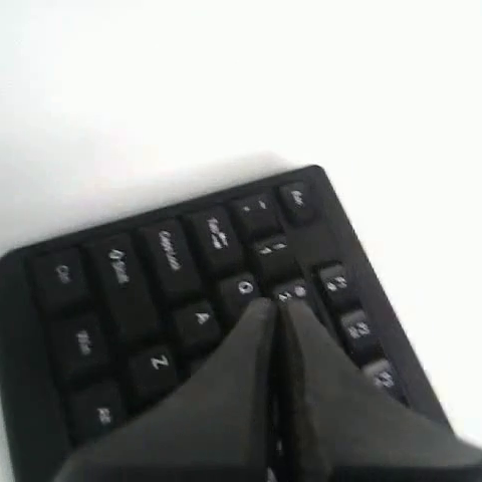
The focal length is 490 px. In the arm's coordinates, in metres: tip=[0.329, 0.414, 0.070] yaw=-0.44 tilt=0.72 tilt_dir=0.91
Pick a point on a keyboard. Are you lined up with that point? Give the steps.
Keyboard: at (108, 313)
Where the gripper would land if lowered straight down: (230, 373)
Error right in the picture ≈ -0.046 m
Error up in the picture ≈ 0.018 m
Picture right, in the arm's axes = (cos(yaw), sin(yaw)) = (cos(-0.44), sin(-0.44)) = (0.905, -0.426)
Picture up, in the arm's axes = (-sin(yaw), cos(yaw)) = (0.426, 0.905)
Move = error right * picture right + error up * picture up = -0.046 * (0.905, -0.426) + 0.018 * (0.426, 0.905) = (-0.034, 0.036) m
Goal = tip + move = (0.329, 0.414) + (-0.034, 0.036) = (0.295, 0.450) m
Length of the move = sqrt((-0.034)^2 + 0.036^2) = 0.050 m
Lined up (within 0.02 m)? 0.050 >= 0.02, so no
